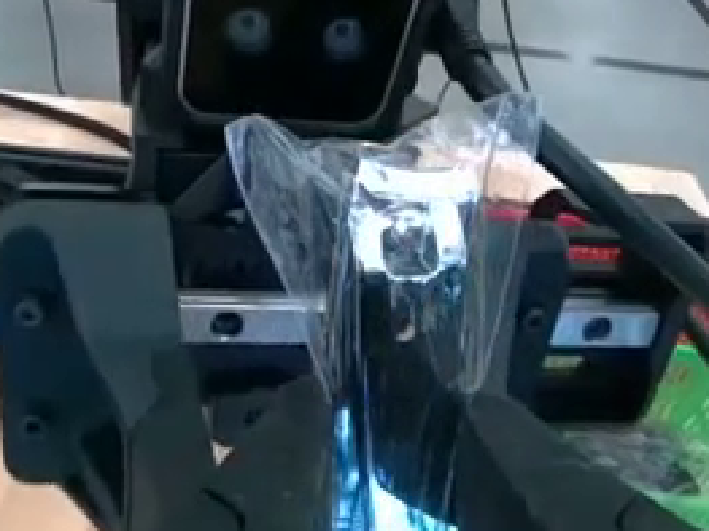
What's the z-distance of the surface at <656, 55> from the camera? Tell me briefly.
Somewhere near 3295 mm.

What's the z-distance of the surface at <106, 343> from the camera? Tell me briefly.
Somewhere near 138 mm.

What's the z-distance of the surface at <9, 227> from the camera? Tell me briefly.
Somewhere near 144 mm.

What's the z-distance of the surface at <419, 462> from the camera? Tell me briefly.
Somewhere near 109 mm.

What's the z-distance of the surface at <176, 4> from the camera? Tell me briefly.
Somewhere near 162 mm.

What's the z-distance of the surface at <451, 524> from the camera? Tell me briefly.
Somewhere near 111 mm.

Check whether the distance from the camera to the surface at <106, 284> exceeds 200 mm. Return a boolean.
False

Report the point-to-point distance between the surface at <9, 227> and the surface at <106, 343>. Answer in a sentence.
It comes to 27 mm.

